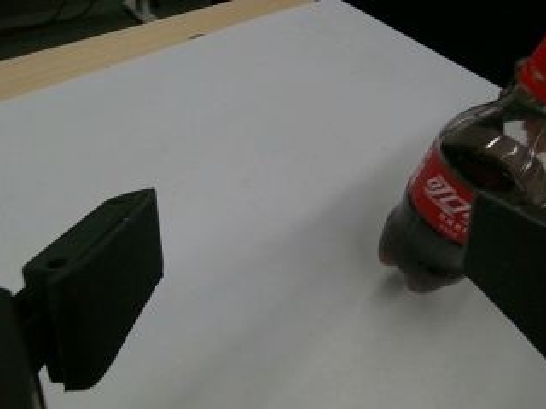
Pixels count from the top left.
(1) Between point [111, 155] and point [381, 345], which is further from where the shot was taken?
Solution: Point [111, 155]
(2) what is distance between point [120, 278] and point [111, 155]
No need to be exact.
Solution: 0.27 m
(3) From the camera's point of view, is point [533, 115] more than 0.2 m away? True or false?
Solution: False
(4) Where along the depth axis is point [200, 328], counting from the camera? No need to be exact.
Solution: 0.25 m
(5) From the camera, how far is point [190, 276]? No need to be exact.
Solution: 0.27 m
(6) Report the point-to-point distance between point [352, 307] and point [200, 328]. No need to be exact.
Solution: 0.11 m
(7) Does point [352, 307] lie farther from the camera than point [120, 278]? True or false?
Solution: True
